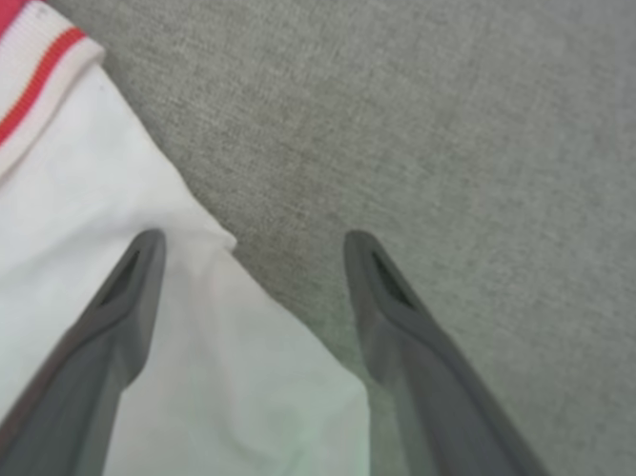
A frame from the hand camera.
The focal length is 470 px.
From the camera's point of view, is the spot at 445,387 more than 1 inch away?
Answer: Yes.
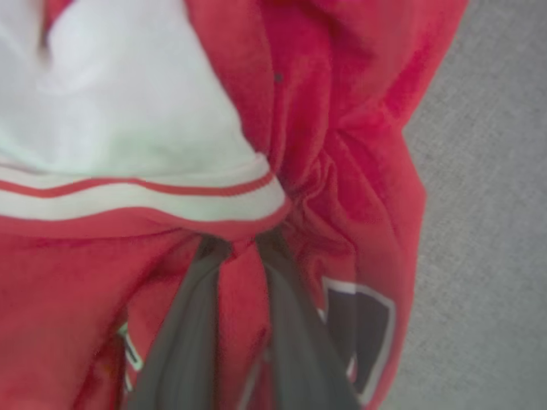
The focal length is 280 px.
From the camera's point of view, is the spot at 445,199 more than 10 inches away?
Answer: No.
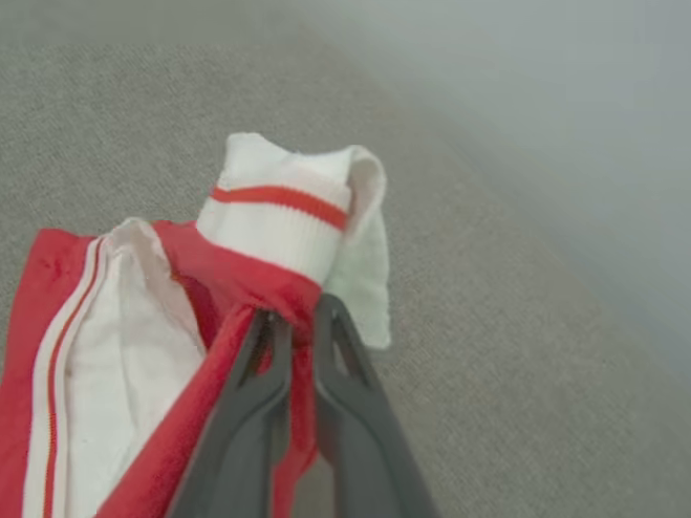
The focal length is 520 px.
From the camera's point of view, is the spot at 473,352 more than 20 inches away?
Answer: No.
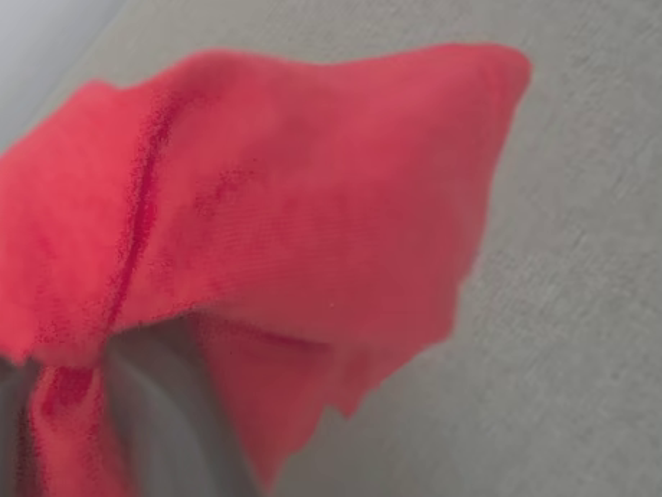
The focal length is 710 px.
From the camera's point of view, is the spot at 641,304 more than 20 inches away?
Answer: No.
